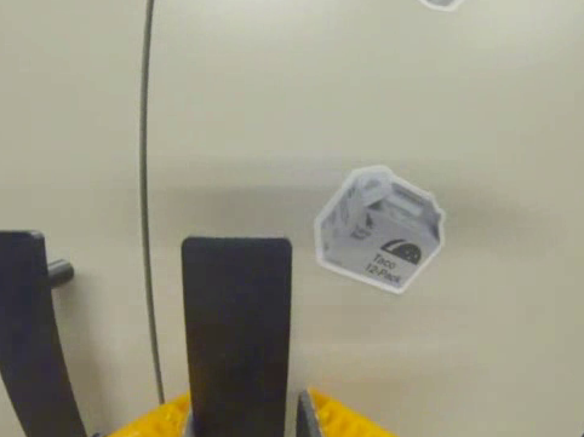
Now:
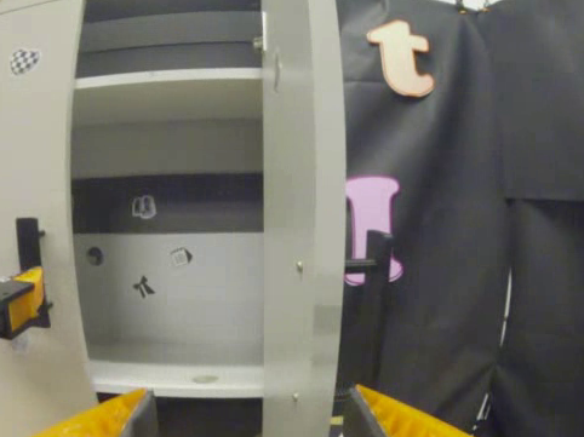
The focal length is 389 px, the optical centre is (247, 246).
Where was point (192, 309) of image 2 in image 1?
hidden
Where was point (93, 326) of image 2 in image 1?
hidden
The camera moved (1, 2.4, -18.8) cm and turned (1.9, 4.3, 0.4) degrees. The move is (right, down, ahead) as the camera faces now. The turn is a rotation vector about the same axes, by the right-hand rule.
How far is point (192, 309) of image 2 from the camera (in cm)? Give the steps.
Same point in image 1: hidden, so can't triangulate
Depth by eye ≈ 79.3 cm
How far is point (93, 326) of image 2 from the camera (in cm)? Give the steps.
Same point in image 1: hidden, so can't triangulate
Depth by eye ≈ 79.0 cm
